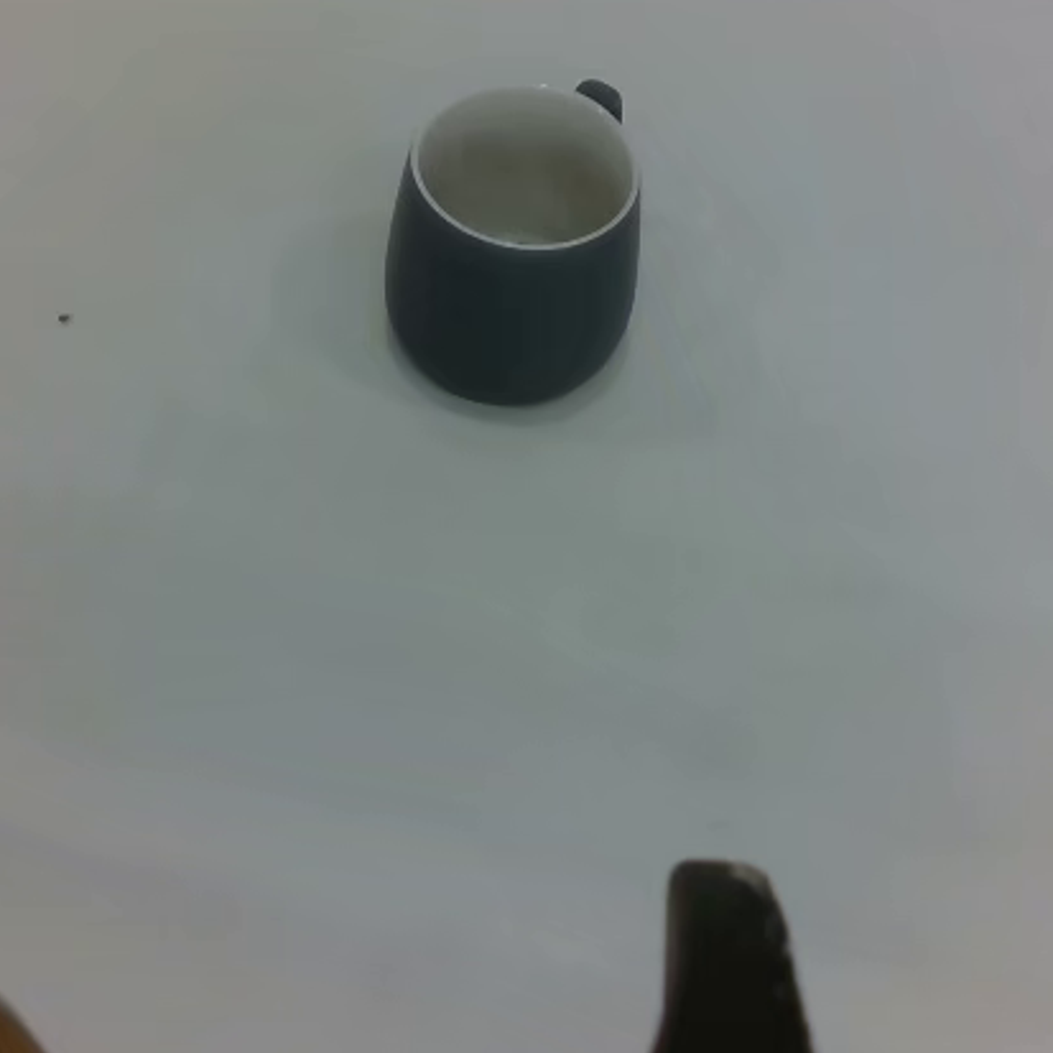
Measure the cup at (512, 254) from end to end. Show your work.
Real size: about 11.3 cm
Edge pixels: (512, 90), (512, 404)
Size in pixels = 404 - 90 = 314 px
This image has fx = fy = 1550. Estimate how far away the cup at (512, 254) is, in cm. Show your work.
Depth = focal length * real size / size in pixels = 1550 * 11.3 / 314 = 55.8 cm
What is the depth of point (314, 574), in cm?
54.9
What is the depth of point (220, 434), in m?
0.578
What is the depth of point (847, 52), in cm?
70.6
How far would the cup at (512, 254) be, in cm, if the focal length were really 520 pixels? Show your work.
Depth = focal length * real size / size in pixels = 520 * 11.3 / 314 = 18.7 cm
